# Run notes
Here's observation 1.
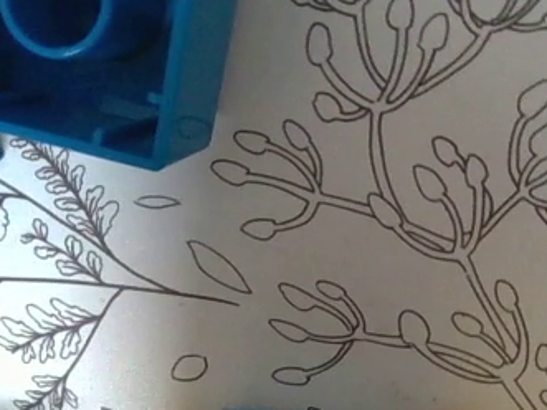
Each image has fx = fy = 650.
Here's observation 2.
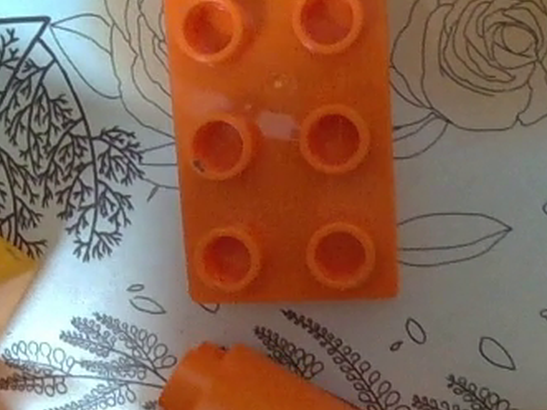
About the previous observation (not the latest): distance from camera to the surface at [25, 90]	9.0 centimetres
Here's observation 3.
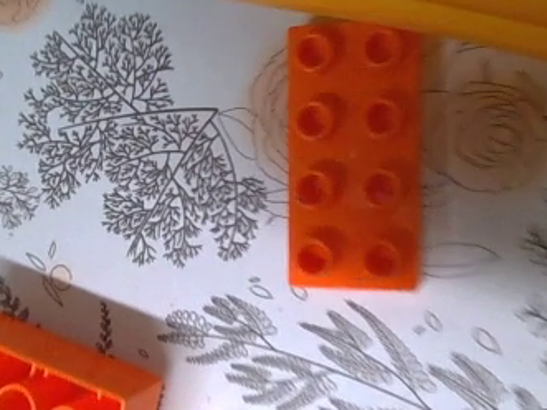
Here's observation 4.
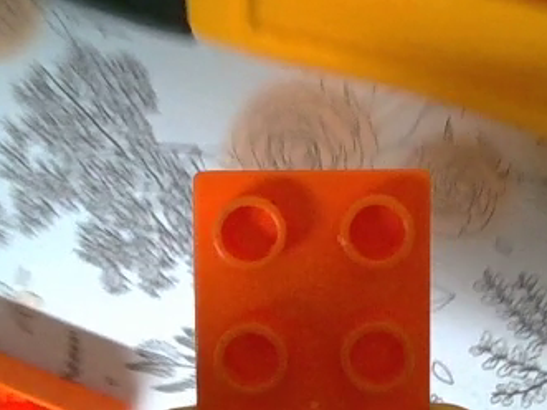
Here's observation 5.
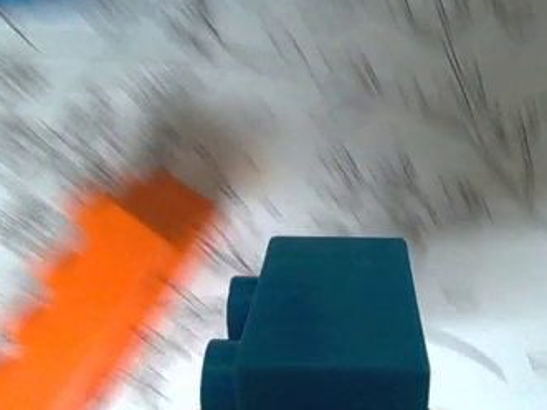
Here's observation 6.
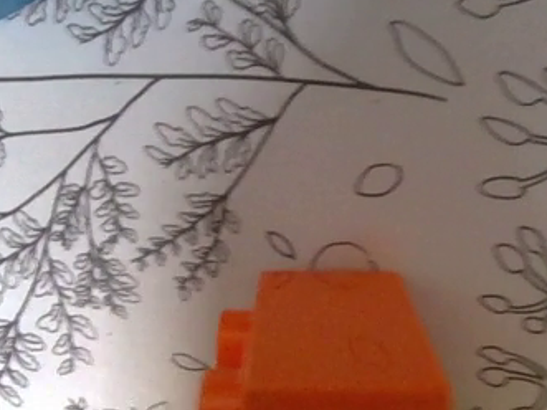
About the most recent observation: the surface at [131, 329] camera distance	9.9 centimetres
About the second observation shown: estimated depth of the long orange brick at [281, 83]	9.0 centimetres
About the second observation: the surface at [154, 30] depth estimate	10.3 centimetres
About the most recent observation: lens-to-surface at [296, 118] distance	8.6 centimetres
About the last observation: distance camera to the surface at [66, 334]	10.2 centimetres
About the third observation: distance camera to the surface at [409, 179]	14.8 centimetres
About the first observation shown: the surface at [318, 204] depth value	9.1 centimetres
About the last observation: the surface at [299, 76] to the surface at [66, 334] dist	5.4 centimetres
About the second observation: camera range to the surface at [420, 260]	10.1 centimetres
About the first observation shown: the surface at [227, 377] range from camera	9.9 centimetres
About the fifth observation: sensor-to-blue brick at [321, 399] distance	6.9 centimetres
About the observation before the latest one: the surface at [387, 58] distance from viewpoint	14.0 centimetres
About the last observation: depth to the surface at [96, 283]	9.8 centimetres
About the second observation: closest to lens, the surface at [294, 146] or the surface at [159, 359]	The surface at [294, 146]
